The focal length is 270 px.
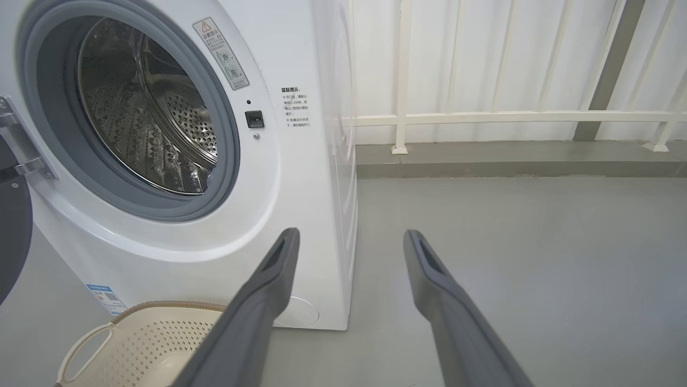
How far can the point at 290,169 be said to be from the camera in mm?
345

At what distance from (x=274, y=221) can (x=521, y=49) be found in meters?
1.069

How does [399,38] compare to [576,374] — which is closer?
[576,374]

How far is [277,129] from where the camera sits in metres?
0.332

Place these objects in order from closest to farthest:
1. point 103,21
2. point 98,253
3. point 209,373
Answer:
1. point 209,373
2. point 103,21
3. point 98,253

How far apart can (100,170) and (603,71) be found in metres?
1.505

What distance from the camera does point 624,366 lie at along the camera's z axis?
1.407 feet

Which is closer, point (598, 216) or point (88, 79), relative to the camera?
point (88, 79)

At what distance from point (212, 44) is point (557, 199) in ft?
3.529

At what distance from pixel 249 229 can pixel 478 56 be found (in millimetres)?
997

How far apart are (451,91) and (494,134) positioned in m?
0.323

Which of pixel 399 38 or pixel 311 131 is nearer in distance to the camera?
pixel 311 131

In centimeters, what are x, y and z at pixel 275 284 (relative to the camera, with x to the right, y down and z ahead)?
(-1.8, 2.4, 6.9)

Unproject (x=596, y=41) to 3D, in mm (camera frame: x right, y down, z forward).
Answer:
(906, -541, 876)

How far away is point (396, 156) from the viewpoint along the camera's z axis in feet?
3.607

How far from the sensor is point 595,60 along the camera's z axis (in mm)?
907

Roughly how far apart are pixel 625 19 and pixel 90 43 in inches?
57.86

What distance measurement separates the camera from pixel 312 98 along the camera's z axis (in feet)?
0.972

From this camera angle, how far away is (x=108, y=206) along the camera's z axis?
17.27 inches

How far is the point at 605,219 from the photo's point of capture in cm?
76.8

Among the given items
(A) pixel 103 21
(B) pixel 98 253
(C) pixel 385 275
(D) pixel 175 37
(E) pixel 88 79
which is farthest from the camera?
(C) pixel 385 275

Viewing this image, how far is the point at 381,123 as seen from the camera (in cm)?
104.5

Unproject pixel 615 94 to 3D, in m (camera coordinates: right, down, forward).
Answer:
(1.059, -0.382, 0.956)
